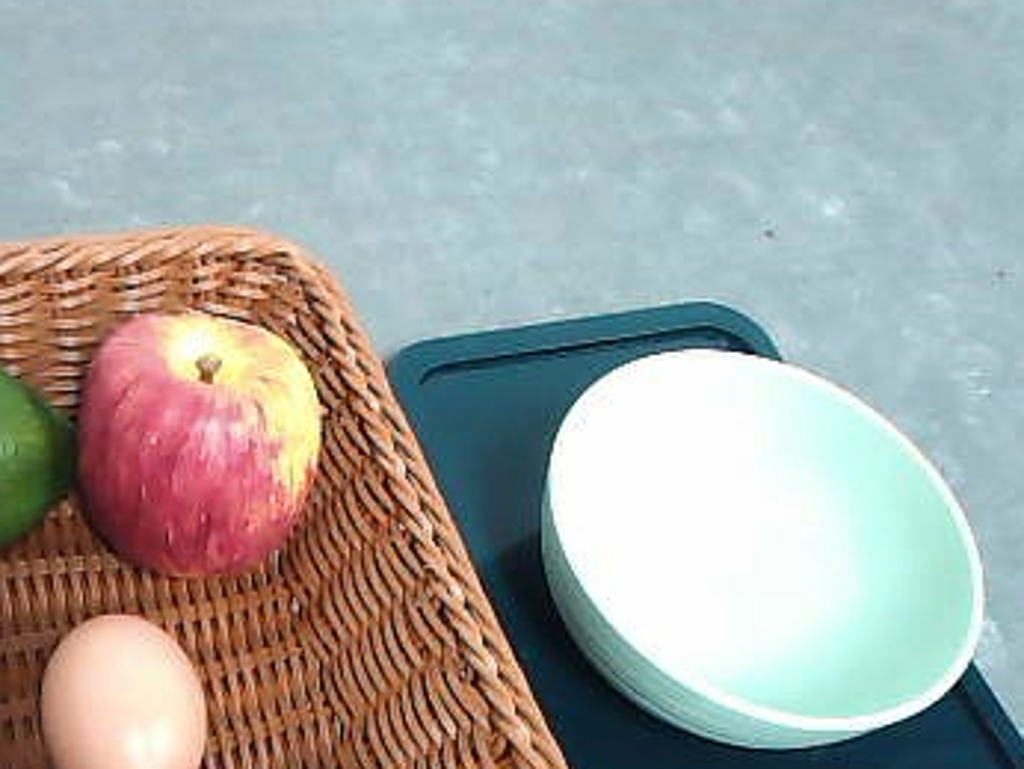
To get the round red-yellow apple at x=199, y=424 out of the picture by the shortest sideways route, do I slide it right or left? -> left
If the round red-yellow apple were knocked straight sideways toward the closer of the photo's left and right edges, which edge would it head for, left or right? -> left
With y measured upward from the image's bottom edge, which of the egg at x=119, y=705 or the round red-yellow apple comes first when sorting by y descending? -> the round red-yellow apple
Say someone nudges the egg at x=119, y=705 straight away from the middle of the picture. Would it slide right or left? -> left
